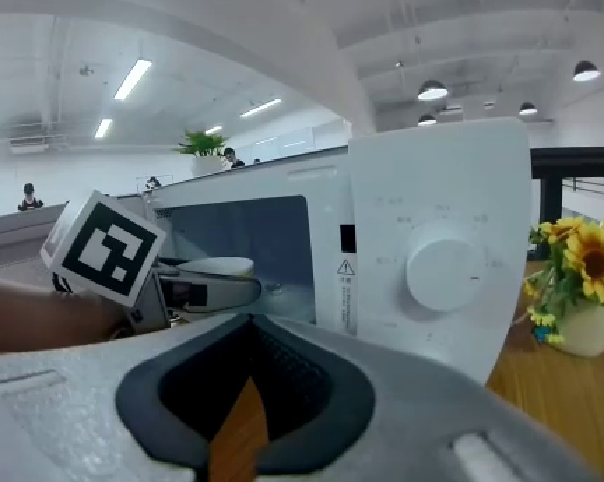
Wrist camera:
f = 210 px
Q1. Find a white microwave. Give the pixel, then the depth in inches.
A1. (427,266), 4.0 inches

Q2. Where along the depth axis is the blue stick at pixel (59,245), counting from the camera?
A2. not in the image

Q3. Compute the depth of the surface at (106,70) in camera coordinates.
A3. about 74.0 inches

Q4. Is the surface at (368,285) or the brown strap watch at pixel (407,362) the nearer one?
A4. not visible

